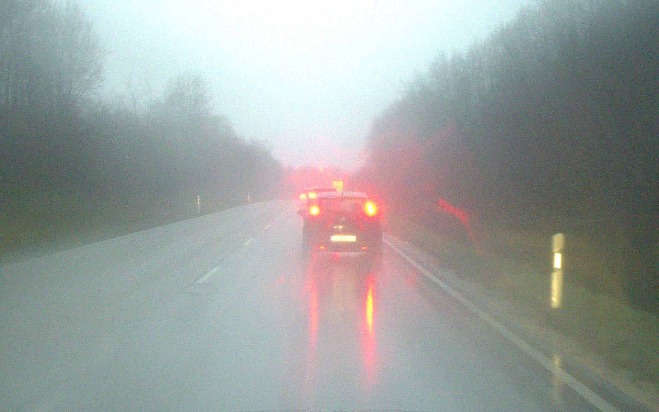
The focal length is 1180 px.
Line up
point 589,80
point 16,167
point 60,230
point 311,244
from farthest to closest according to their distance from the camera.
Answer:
point 16,167, point 60,230, point 589,80, point 311,244

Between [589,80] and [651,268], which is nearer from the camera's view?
[651,268]

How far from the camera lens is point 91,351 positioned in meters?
11.0

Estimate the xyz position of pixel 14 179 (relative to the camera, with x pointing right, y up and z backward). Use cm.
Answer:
(-1057, 77, -3971)

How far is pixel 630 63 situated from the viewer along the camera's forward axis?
28.4 meters

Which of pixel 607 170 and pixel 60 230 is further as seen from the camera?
pixel 60 230

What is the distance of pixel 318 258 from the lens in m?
23.5

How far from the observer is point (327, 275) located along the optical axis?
2348cm

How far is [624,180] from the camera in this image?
25197 mm

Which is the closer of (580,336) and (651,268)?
(580,336)

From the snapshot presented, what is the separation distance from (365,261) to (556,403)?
9392mm

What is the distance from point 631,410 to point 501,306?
7.45m

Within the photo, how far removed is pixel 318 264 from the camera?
23.5 metres

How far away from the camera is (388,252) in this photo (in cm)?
2348

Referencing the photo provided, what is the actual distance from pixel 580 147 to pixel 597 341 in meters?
19.5

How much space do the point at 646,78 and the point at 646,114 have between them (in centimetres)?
208

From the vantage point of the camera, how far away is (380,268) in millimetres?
23452

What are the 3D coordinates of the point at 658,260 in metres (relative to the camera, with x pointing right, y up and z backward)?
(6.81, -1.20, -24.17)

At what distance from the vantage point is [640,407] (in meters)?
8.42

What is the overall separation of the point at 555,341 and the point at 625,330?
731mm

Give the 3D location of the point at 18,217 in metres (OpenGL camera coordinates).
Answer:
(-9.65, -0.48, -36.72)

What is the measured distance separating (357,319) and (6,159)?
69.9 feet

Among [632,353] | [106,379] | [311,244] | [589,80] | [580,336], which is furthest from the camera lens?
[589,80]
